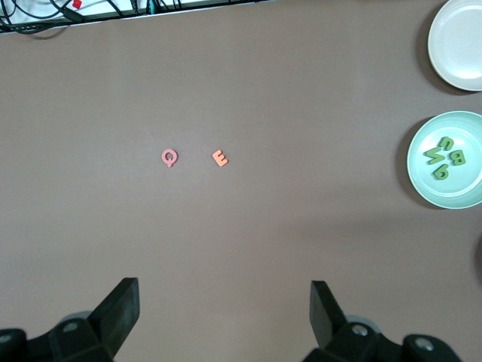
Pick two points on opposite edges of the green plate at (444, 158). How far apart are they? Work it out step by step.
Physical span ≈ 19.3 cm
Edges: (444, 113), (444, 207)
Span in pixels = 207 - 113 = 94 px
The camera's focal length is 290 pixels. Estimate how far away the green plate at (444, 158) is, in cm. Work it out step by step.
Distance = focal length · physical span / span in pixels = 290 · 19.3 / 94 = 59.5 cm
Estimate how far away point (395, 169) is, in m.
0.619
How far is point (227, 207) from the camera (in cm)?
64.0
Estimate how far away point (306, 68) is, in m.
0.618
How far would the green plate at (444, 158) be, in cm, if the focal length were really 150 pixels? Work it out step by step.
Distance = focal length · physical span / span in pixels = 150 · 19.3 / 94 = 30.8 cm
